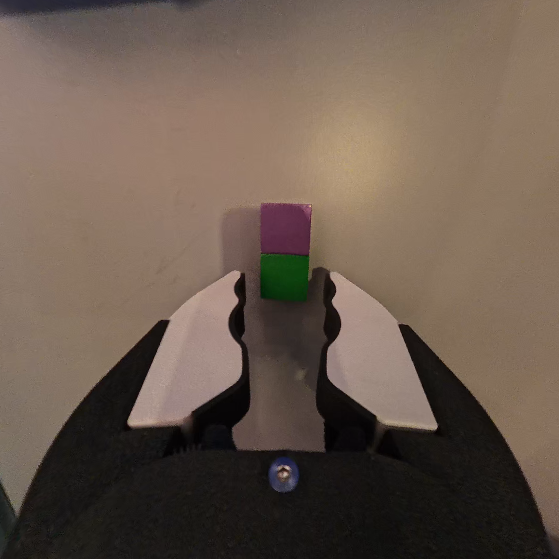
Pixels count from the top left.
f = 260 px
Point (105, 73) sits 14.2 cm from the camera.
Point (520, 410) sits 17.0 cm from the camera.
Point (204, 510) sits 4.3 cm from the camera.
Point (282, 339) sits 17.5 cm from the camera.
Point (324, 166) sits 14.3 cm from the camera.
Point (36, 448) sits 22.7 cm from the camera.
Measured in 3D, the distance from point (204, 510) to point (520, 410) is 22.4 cm.
